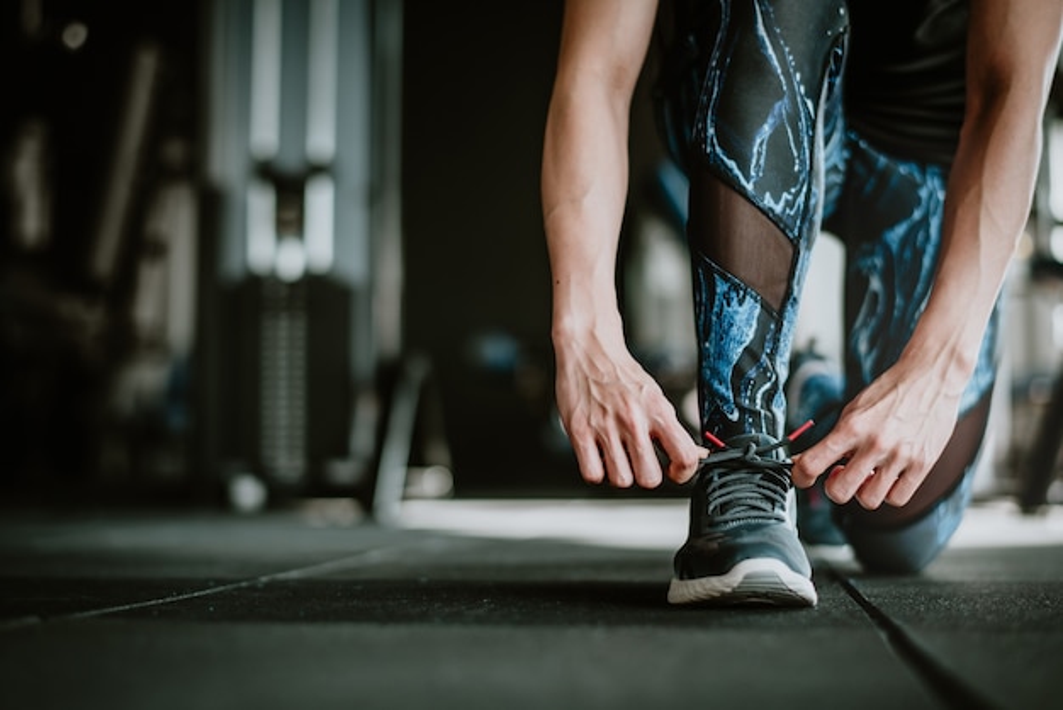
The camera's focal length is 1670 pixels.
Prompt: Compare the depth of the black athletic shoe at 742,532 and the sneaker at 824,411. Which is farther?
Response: The sneaker sits farther back.

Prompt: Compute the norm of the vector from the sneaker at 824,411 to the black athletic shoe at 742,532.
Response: They're about 41.5 centimeters apart.

